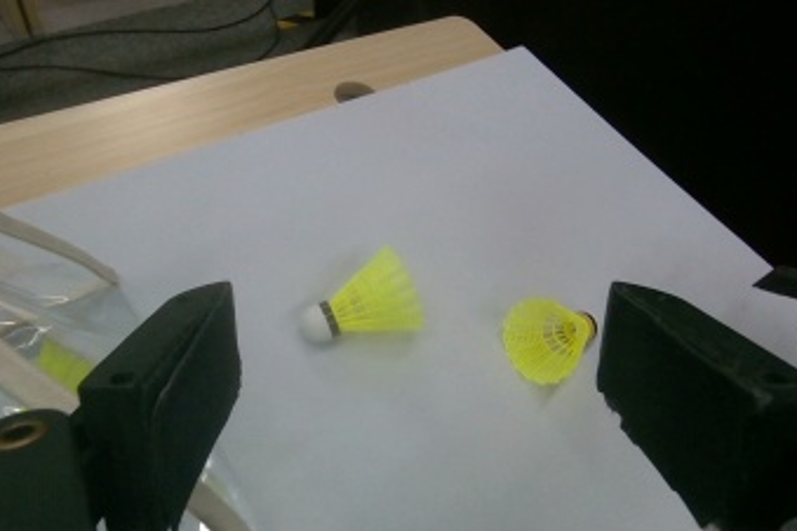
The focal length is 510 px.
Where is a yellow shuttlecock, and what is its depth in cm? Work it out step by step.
Position in the image: (551, 332)
Endpoints: (503, 327), (578, 354)
Span in pixels = sqrt((578 - 503)**2 + (354 - 327)**2) = 80 px
Actual span ~ 5.8 cm
Distance = focal length * actual span / span in pixels = 510 * 5.8 / 80 = 37.0 cm
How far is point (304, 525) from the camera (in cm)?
30.3
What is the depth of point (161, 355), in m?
0.072
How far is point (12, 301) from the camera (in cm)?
32.4
